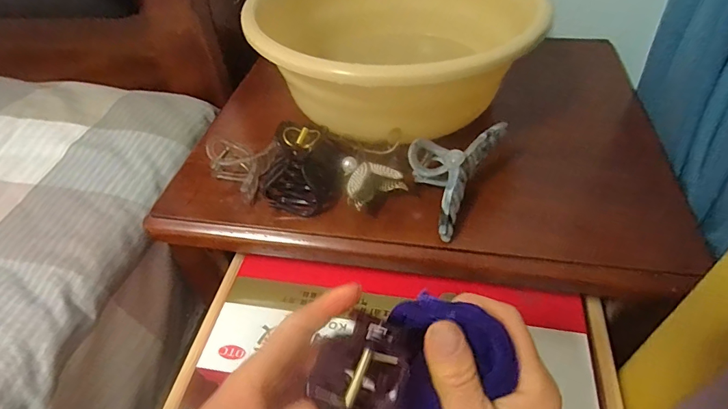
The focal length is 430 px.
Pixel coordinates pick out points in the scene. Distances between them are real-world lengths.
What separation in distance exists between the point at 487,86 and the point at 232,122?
29.7cm

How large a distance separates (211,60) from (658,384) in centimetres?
62.2

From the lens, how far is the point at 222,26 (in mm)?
568

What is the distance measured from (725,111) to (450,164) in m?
0.21

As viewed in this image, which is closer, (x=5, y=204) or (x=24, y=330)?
(x=24, y=330)

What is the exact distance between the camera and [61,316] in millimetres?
375

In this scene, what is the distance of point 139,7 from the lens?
562 mm

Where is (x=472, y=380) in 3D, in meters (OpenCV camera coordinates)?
(0.051, 0.082, 0.199)

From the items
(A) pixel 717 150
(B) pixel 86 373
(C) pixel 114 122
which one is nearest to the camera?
(A) pixel 717 150

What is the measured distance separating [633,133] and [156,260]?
0.53 meters

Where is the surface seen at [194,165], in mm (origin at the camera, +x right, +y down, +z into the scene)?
(-176, -41, 445)

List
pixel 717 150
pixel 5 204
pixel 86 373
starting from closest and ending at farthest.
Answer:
pixel 717 150 → pixel 86 373 → pixel 5 204

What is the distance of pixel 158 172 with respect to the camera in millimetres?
500

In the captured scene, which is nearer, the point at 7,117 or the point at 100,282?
the point at 100,282

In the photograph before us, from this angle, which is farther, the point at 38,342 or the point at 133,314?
the point at 133,314

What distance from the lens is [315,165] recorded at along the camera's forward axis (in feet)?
1.28

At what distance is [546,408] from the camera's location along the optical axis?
20.3cm

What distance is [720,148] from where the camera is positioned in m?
0.34

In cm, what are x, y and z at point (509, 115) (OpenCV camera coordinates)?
(16.5, -10.1, 48.4)

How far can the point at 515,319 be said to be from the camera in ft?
0.73

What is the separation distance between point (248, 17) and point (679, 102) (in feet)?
1.41

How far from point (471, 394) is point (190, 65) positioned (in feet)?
1.95

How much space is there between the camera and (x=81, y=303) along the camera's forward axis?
1.272 feet
